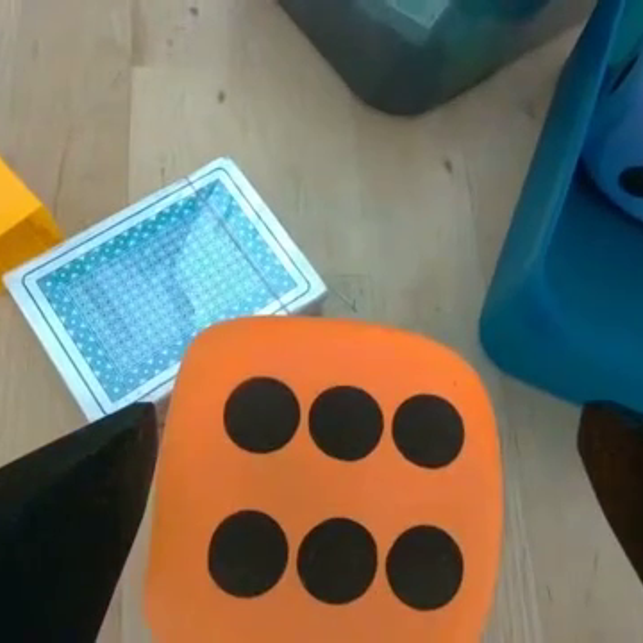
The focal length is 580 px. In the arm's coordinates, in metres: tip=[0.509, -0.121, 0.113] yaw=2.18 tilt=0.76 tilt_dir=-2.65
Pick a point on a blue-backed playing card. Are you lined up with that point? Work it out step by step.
Blue-backed playing card: at (192, 261)
Going straight down, the gripper lands at: (349, 443)
Error right in the image ≈ -0.044 m
Error up in the image ≈ 0.073 m
Image right, in the arm's axes = (cos(yaw), sin(yaw)) = (cos(2.18), sin(2.18)) = (-0.572, 0.820)
Image up, in the arm's axes = (-sin(yaw), cos(yaw)) = (-0.820, -0.572)
Move = error right * image right + error up * image up = -0.044 * (-0.572, 0.820) + 0.073 * (-0.820, -0.572) = (-0.035, -0.078) m
Target = tip + move = (0.509, -0.121) + (-0.035, -0.078) = (0.474, -0.199) m
Length of the move = sqrt((-0.035)^2 + (-0.078)^2) = 0.085 m
Lined up (within 0.02 m)? 0.085 >= 0.02, so no
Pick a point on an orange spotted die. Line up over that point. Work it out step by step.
Orange spotted die: at (327, 529)
Going straight down, the gripper lands at: (349, 443)
Error right in the image ≈ -0.005 m
Error up in the image ≈ -0.019 m
Image right, in the arm's axes = (cos(yaw), sin(yaw)) = (cos(2.18), sin(2.18)) = (-0.572, 0.820)
Image up, in the arm's axes = (-sin(yaw), cos(yaw)) = (-0.820, -0.572)
Move = error right * image right + error up * image up = -0.005 * (-0.572, 0.820) + (-0.019) * (-0.820, -0.572) = (0.018, 0.007) m
Target = tip + move = (0.509, -0.121) + (0.018, 0.007) = (0.527, -0.114) m
Length of the move = sqrt(0.018^2 + 0.007^2) = 0.019 m
Lined up already (within 0.02 m)? 0.019 < 0.02, so yes
